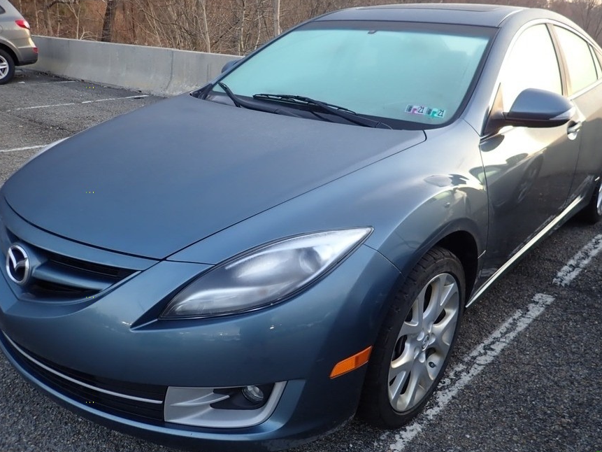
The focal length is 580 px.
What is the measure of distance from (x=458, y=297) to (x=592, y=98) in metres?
2.08

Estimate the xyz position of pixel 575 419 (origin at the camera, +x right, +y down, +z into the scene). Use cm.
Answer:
(114, 80, 239)

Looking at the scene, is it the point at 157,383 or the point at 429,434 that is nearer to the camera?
the point at 157,383

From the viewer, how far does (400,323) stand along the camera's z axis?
2005mm

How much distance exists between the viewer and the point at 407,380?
7.35 ft

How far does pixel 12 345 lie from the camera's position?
2163mm

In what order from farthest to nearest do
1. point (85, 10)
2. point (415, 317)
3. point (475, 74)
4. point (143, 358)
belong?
point (85, 10), point (475, 74), point (415, 317), point (143, 358)

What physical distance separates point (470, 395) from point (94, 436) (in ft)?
5.13

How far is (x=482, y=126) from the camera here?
2.56m

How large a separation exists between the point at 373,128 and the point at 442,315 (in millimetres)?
870

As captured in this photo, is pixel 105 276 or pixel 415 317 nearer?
pixel 105 276

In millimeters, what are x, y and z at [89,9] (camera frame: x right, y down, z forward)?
(-7601, -7767, 20560)

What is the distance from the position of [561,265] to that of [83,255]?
124 inches

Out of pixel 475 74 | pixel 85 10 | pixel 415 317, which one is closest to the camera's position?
pixel 415 317

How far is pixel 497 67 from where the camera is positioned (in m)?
2.73

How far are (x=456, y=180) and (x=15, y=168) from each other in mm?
4511

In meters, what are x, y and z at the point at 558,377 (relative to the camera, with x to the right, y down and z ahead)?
(1.19, 0.70, 2.67)

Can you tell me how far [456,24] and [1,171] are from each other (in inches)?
169

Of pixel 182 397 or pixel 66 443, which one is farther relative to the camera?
pixel 66 443

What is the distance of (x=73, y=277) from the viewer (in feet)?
6.14

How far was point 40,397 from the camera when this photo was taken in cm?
239

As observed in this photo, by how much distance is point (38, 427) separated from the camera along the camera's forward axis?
2241mm

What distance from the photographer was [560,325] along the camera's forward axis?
312 cm
